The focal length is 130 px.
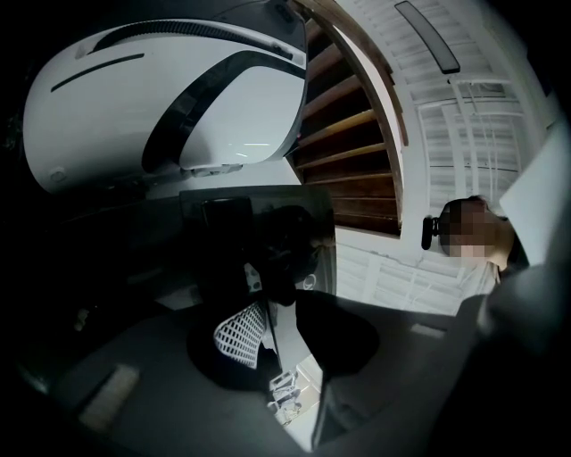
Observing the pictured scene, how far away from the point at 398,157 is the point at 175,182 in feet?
6.672

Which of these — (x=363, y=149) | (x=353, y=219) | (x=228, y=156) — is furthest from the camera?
(x=353, y=219)

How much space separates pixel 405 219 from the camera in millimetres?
1118

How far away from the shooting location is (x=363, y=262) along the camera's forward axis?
1901mm

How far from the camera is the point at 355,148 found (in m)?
1.025

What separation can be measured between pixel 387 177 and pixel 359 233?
804 mm

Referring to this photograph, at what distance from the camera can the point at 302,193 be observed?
11.8 centimetres

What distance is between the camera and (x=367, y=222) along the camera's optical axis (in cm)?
163.8

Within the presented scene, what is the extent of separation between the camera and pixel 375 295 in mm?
1793

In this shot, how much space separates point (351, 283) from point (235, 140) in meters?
2.593

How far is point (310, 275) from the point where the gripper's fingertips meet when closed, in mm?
26

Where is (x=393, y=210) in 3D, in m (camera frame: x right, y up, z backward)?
(1.216, 0.188, -1.202)

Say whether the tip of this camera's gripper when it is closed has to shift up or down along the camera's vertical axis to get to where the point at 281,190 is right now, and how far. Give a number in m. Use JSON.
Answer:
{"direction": "up", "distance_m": 0.085}

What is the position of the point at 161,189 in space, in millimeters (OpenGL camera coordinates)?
(-1190, 374, -1038)

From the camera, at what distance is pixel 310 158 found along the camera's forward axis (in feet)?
4.966

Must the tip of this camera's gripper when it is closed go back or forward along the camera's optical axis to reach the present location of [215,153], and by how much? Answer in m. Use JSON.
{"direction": "forward", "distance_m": 0.205}

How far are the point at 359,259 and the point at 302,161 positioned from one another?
5.662 ft

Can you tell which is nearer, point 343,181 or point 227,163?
point 227,163

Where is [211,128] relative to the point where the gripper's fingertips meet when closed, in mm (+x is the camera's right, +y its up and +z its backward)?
(-171, 285, -143)

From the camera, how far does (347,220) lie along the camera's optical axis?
1.900 m

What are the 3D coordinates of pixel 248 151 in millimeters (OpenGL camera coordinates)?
(-100, 231, -369)

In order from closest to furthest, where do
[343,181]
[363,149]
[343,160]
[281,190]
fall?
[281,190] → [363,149] → [343,160] → [343,181]

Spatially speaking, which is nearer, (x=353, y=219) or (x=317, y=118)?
(x=317, y=118)

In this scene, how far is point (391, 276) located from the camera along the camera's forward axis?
61.33 inches

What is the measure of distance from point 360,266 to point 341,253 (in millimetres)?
405

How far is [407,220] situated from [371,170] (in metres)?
0.648

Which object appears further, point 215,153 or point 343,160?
point 343,160
